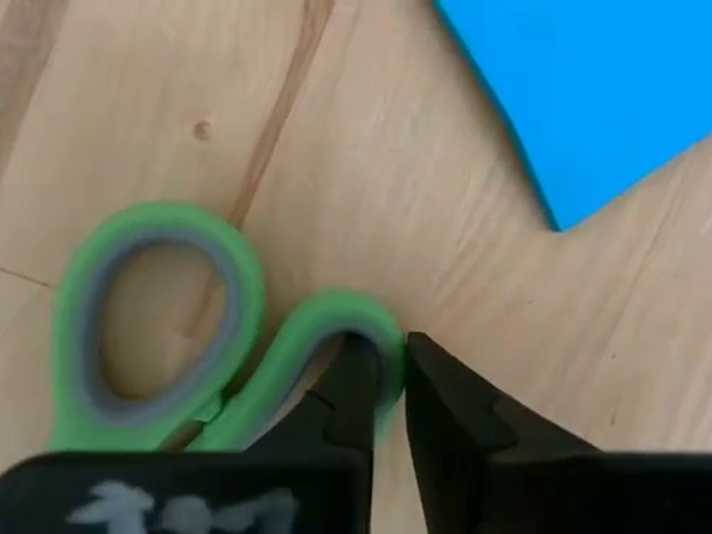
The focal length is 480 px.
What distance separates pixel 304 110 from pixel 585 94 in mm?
62

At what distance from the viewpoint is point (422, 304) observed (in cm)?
11.1

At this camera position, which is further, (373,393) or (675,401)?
(675,401)

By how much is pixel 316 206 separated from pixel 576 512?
7.7 centimetres

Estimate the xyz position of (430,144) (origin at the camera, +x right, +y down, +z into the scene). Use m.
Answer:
(0.016, -0.027, 0.107)

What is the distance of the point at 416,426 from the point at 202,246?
0.177 ft

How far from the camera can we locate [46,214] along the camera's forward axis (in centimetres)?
9.4

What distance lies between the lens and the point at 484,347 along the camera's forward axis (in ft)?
0.377

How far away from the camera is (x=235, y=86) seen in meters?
0.098

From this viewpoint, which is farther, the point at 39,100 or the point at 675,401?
the point at 675,401

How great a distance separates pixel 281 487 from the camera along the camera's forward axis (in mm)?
34

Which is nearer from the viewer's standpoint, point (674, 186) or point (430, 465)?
point (430, 465)

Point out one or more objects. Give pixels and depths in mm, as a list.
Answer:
- green-handled scissors [184,349]: 102 mm

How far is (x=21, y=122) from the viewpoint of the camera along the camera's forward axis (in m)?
0.091

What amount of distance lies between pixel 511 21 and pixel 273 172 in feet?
0.194

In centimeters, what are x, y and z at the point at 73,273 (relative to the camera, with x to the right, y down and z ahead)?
(-5.6, 0.1, 9.3)

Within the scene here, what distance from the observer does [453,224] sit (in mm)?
110

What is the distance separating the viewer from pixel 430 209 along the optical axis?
10.9 cm
